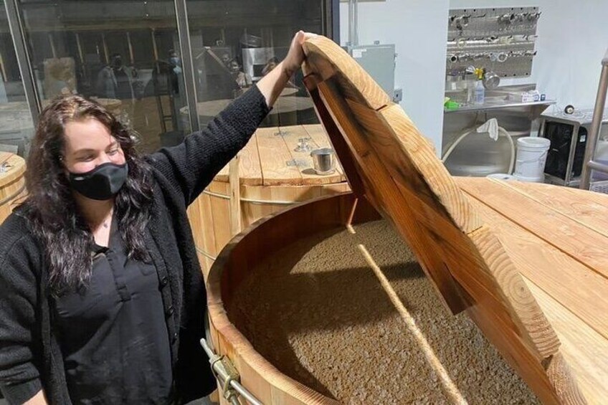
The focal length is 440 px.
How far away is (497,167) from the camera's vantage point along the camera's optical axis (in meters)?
5.54

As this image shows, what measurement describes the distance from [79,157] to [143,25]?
2773 millimetres

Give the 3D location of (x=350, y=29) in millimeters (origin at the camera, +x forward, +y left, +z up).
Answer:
(3490, -364, 1360)

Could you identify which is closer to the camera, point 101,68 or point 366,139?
point 366,139

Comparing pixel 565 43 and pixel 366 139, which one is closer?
pixel 366 139

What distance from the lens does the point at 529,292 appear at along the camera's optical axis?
1.62 ft

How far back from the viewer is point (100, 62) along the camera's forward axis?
3.57 m

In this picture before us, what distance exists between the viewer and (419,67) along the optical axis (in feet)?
12.3

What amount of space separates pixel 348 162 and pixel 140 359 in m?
0.86

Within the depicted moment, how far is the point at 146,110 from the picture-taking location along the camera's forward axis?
3.77 metres

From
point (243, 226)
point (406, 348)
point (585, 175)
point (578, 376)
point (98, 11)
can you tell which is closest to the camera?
point (578, 376)

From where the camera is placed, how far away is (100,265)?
122cm

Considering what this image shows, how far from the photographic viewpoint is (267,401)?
762 millimetres

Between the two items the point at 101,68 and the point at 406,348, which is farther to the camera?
the point at 101,68

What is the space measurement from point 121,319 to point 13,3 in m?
3.18

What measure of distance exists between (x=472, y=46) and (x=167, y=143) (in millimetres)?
3472

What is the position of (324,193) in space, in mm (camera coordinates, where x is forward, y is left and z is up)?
(2074, -96, 40)

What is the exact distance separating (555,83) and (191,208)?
4945mm

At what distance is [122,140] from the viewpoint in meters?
1.26

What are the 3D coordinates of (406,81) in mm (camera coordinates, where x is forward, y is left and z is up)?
(3752, -864, 1025)

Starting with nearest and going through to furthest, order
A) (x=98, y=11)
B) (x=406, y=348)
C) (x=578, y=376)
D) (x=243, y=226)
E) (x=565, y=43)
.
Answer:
(x=578, y=376), (x=406, y=348), (x=243, y=226), (x=98, y=11), (x=565, y=43)

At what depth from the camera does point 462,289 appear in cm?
74

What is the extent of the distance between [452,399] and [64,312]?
993mm
